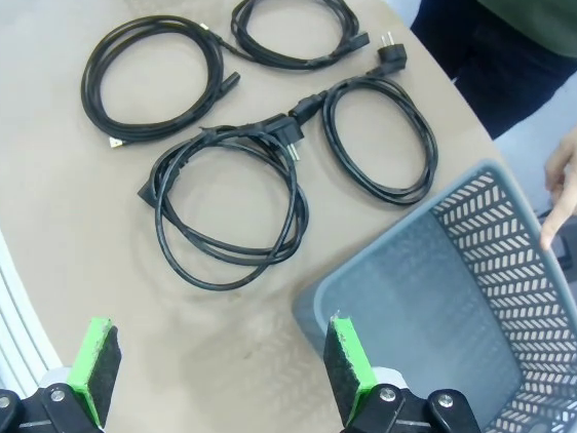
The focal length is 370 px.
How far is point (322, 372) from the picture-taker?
1.162 ft

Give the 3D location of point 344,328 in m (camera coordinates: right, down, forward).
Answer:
(0.018, 0.036, 0.117)

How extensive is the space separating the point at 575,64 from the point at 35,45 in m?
0.83

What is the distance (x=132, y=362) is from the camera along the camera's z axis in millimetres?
319

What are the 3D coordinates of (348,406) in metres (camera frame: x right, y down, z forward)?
(0.017, 0.054, 0.096)

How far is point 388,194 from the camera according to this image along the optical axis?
40.7 cm

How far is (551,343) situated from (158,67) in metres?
0.55

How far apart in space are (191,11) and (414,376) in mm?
517

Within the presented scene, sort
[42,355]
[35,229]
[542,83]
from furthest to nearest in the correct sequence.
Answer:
[542,83]
[35,229]
[42,355]

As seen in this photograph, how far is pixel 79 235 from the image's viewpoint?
0.34 meters

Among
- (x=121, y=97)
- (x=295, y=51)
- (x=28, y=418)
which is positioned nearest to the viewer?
(x=28, y=418)

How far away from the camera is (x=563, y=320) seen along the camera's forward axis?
0.993 feet

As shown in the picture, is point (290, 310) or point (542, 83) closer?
point (290, 310)

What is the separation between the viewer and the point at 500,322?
397mm

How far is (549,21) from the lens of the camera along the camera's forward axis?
0.40m

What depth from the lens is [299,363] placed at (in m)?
0.35

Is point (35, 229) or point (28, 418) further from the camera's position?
point (35, 229)

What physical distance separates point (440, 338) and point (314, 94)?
0.31 m

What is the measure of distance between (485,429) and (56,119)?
0.63 metres

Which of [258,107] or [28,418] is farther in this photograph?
[258,107]

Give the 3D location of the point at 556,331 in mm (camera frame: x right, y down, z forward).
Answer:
(291, 122, 316)

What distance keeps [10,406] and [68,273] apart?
300 millimetres

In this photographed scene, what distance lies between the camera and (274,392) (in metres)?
0.34
